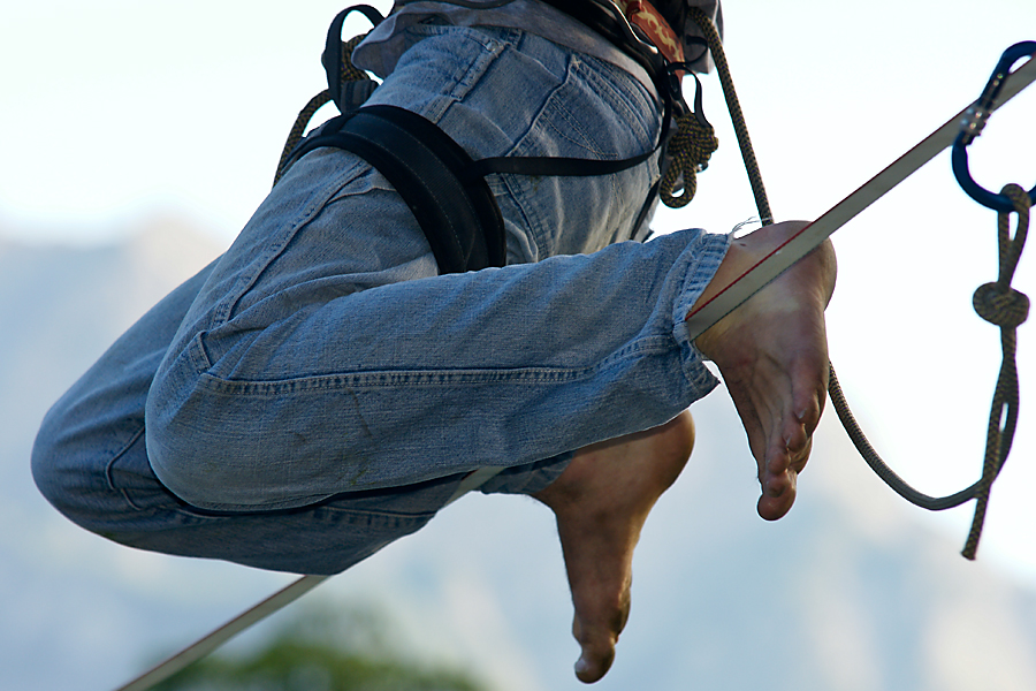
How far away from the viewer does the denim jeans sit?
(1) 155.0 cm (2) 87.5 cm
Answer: (2)
